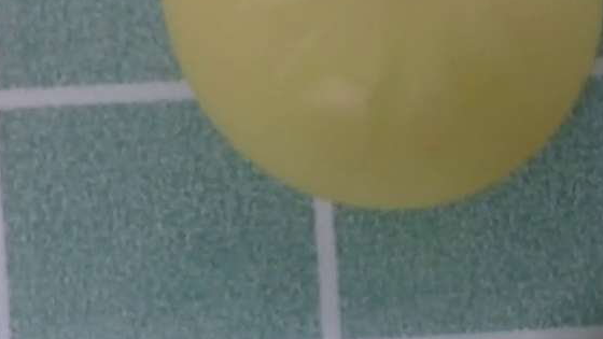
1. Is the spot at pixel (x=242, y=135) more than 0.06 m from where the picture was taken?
Yes.
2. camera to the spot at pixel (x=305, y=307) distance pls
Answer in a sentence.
The depth of the spot at pixel (x=305, y=307) is 0.146 m.
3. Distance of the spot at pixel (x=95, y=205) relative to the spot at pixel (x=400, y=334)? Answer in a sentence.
The segment joining the spot at pixel (x=400, y=334) and the spot at pixel (x=95, y=205) has a length of 0.048 m.
